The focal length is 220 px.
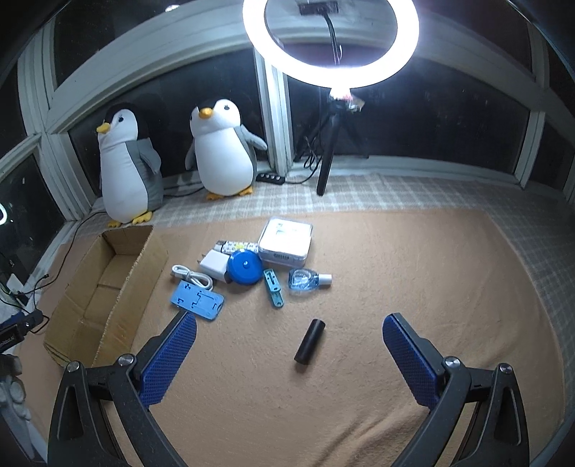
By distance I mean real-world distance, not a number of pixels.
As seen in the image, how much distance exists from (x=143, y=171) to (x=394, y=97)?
0.608 metres

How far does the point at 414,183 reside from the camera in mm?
453

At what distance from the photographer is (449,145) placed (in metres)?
0.455

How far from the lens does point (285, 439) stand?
15.9 centimetres

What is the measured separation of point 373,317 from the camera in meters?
0.246

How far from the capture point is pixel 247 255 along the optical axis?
299mm

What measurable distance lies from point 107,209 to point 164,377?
0.552m

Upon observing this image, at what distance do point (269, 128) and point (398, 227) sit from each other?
0.332 metres

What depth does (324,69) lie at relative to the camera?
27.0 cm

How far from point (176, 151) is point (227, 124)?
0.225 metres

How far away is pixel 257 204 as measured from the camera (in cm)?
43.2

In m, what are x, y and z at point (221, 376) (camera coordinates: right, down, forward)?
(-0.076, 0.143, 0.211)

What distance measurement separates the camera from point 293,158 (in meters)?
0.498

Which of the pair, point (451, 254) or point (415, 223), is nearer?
point (451, 254)

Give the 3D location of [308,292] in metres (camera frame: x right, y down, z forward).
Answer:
(0.026, 0.056, 0.281)

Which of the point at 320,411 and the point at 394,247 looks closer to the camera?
the point at 320,411

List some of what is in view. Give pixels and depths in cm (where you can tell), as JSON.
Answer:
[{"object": "white case", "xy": [285, 238], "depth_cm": 31.2}, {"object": "small clear blue bottle", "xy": [306, 280]}, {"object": "light blue flat holder", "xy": [197, 300], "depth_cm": 27.6}, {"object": "open cardboard box", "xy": [143, 262], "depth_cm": 27.1}, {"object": "black cylinder", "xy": [309, 341], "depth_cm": 22.0}, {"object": "tripod", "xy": [331, 43]}]

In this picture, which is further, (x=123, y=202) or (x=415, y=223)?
(x=123, y=202)
